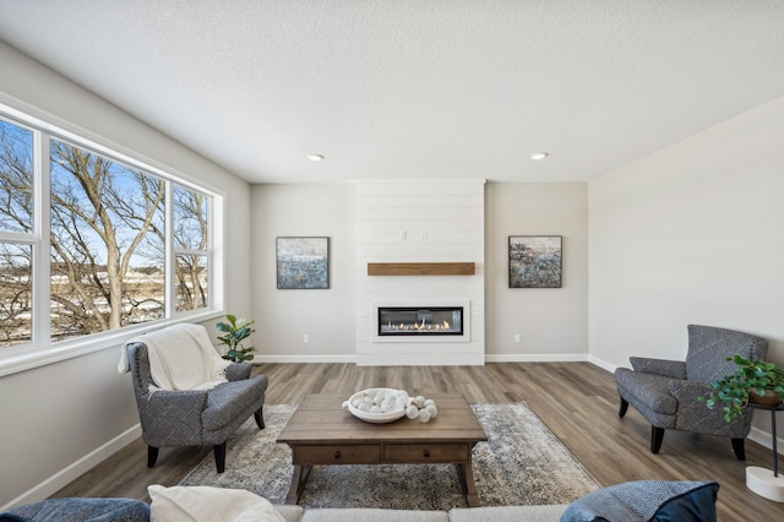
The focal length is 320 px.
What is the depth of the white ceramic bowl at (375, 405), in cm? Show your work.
Opposite edges: (342, 404), (408, 403)
Actual span ≈ 40.4 cm
Span in the image = √((408 - 342)² + (404 - 403)²) = 66 px
Depth = focal length · actual span / span in the image = 320 · 40.4 / 66 = 195.9 cm
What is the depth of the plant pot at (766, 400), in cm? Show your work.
Opposite edges: (748, 398), (783, 399)
Actual span ≈ 22.1 cm
Span in the image = √((783 - 748)² + (399 - 398)²) = 35 px
Depth = focal length · actual span / span in the image = 320 · 22.1 / 35 = 202.1 cm
